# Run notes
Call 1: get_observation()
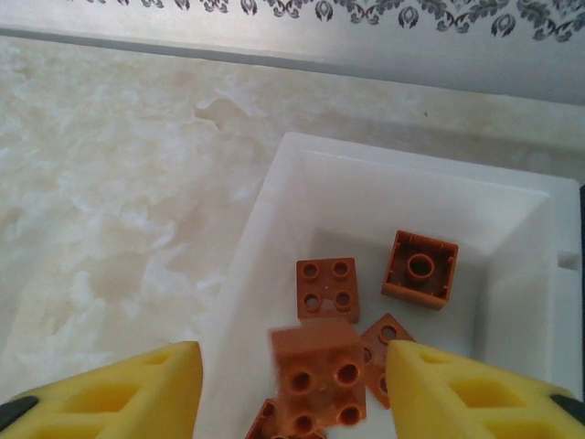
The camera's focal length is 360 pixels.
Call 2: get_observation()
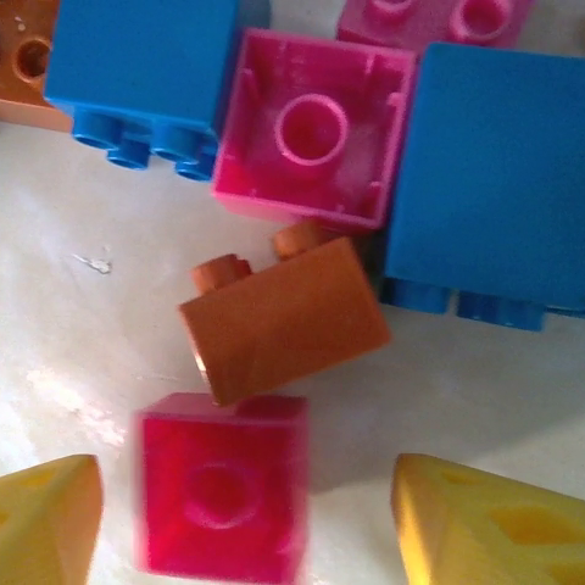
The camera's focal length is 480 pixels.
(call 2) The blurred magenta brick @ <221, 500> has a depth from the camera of 9.5 centimetres.
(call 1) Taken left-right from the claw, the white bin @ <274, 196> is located 0.8 centimetres left.
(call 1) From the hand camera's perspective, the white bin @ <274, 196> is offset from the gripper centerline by 1.6 centimetres up.
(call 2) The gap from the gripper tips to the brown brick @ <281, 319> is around 3.5 centimetres.
